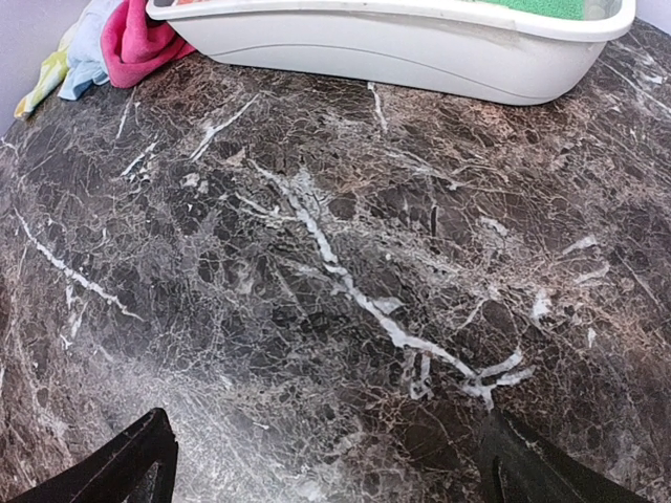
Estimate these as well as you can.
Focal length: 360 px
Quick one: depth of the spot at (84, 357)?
19.9 cm.

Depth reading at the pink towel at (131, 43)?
25.5 cm.

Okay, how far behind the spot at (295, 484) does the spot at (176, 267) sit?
6.3 cm.

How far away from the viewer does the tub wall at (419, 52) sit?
16.9 cm.

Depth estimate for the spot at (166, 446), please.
8.8 cm.

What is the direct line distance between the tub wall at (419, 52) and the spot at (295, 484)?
22.7 cm.

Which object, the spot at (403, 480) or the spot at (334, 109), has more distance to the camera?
The spot at (334, 109).

